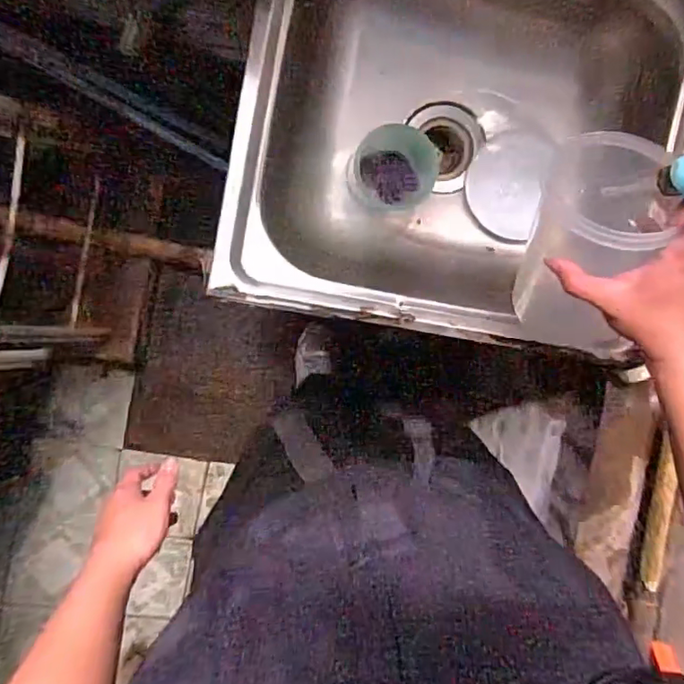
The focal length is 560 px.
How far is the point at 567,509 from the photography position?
2.370 feet

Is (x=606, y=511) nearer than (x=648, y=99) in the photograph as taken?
No

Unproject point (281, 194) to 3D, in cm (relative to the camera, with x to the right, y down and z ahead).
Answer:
(-7.5, -19.2, 70.8)

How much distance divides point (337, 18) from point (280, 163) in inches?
7.31

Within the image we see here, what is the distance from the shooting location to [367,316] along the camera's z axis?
613 mm

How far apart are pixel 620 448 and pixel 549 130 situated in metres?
0.407

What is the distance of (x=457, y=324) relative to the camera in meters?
0.614

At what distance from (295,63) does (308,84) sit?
0.029m

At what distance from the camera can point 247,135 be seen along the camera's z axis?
561mm

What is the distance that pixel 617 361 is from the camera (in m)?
0.628

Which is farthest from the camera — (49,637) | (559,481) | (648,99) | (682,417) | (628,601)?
(559,481)

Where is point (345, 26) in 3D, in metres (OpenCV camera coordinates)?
(0.006, -0.379, 0.627)

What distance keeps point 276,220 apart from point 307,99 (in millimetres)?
157

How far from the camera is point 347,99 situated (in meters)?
0.670

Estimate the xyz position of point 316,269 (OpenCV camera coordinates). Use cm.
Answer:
(-3.0, -10.1, 75.0)

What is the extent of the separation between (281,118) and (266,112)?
0.110 m

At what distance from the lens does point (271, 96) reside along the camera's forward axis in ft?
1.842

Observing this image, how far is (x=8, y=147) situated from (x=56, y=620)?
61.7 cm

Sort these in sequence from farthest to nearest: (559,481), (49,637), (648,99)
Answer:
(559,481) → (648,99) → (49,637)

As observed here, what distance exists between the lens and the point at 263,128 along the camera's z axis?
56.5 centimetres

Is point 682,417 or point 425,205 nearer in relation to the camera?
point 682,417

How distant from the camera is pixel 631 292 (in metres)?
0.419

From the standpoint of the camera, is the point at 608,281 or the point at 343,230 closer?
the point at 608,281
